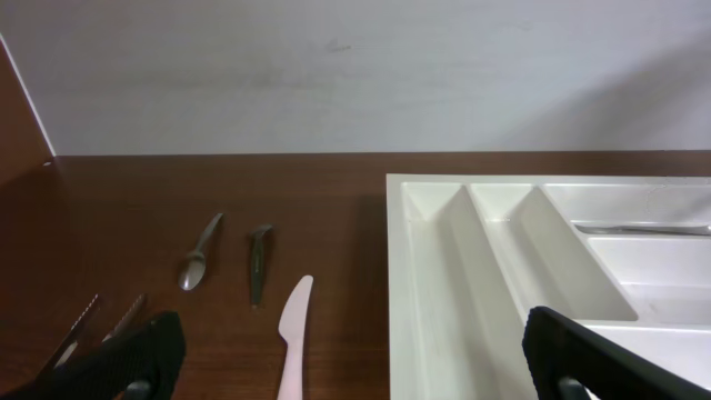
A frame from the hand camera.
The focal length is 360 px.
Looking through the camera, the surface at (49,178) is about 0.555 m away.
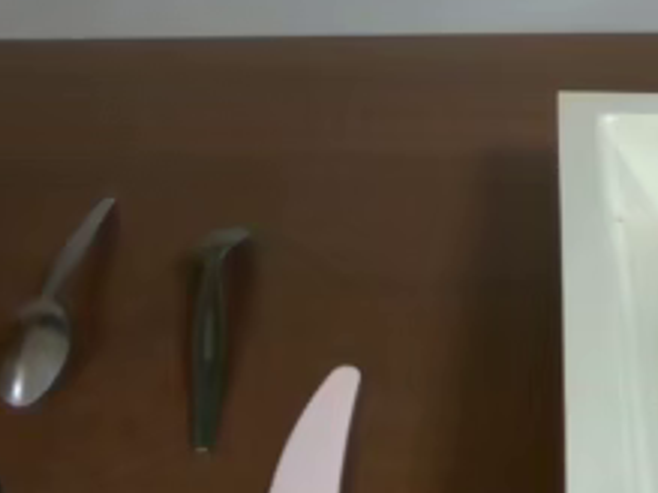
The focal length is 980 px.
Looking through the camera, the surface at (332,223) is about 0.444 m away.
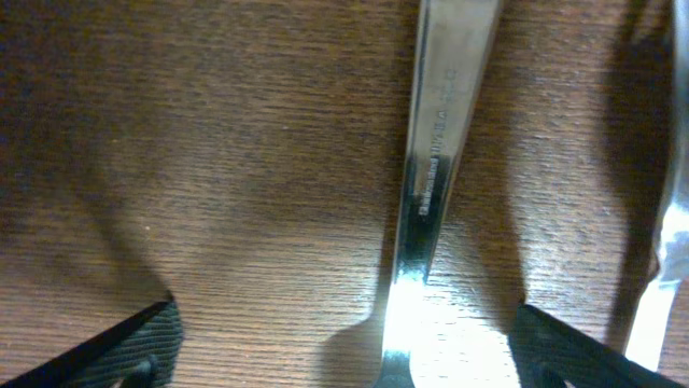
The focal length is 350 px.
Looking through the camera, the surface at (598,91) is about 0.076 m away.
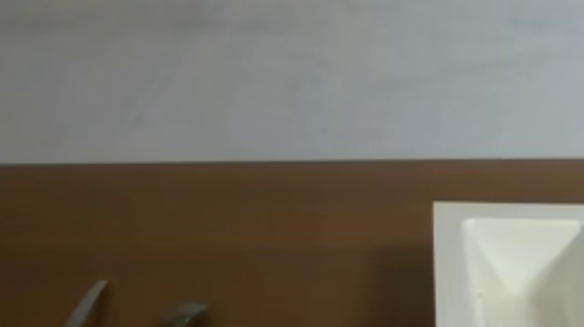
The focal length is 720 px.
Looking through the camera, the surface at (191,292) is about 0.449 m away.
